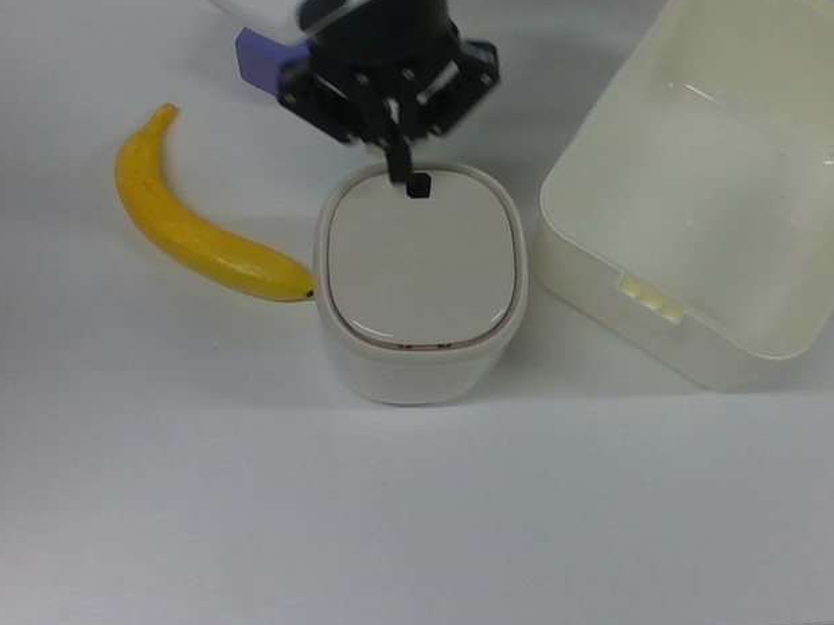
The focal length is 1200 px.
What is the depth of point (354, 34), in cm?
60.3
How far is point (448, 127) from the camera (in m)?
0.691
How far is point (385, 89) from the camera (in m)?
0.669
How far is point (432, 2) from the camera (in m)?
0.606
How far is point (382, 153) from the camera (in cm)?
71.8
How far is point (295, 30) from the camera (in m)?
0.546
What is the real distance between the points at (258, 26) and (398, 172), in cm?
21.2
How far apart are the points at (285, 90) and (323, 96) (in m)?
0.027
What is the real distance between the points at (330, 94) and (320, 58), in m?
0.047
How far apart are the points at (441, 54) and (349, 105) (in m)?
0.082
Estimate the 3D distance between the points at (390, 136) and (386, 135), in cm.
0.7
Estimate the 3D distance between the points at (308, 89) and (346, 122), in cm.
3.2
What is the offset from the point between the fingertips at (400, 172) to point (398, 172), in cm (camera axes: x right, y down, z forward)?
-0.1, 0.0, -0.6
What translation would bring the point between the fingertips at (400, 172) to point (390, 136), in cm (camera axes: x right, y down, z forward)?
-0.6, -2.2, -3.7
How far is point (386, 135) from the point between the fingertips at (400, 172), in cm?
5.1
